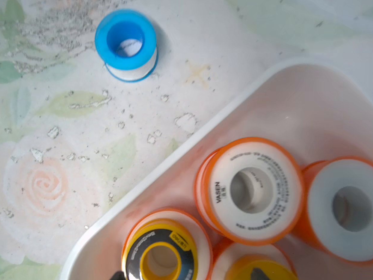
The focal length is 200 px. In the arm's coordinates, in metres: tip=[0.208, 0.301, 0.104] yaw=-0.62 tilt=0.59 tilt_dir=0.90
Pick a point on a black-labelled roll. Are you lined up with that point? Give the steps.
Black-labelled roll: pixel (160, 259)
Where the gripper would land: (181, 248)
Gap right in the image: about -0.015 m
Gap up in the image: about -0.010 m
Image right, in the arm's axes = (cos(yaw), sin(yaw)) = (cos(-0.62), sin(-0.62)) = (0.814, -0.581)
Image up, in the arm's axes = (-sin(yaw), cos(yaw)) = (0.581, 0.814)
Move = gap right * image right + gap up * image up = -0.015 * (0.814, -0.581) + (-0.010) * (0.581, 0.814) = (-0.018, 0.001) m
New position = tip + move = (0.208, 0.301) + (-0.018, 0.001) = (0.190, 0.302) m
Distance to move = sqrt((-0.018)^2 + 0.001^2) = 0.018 m
Lined up (within 0.02 m)? 0.018 < 0.02, so yes
